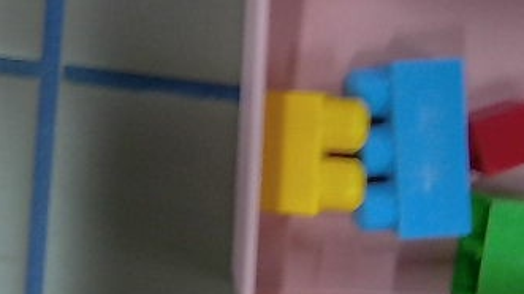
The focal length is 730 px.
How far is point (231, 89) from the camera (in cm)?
41.9
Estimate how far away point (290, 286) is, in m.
0.435
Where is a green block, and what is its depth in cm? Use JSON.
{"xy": [507, 275], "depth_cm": 40.0}
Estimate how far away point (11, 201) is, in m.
0.418
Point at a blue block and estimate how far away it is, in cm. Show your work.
Position in the image: (415, 157)
Endpoints: (404, 62), (413, 237)
Apparent size = sqrt((413 - 404)^2 + (237 - 62)^2) = 175 px
Physical size: about 9.4 cm
Depth = focal length * physical size / apparent size = 730 * 9.4 / 175 = 39.2 cm
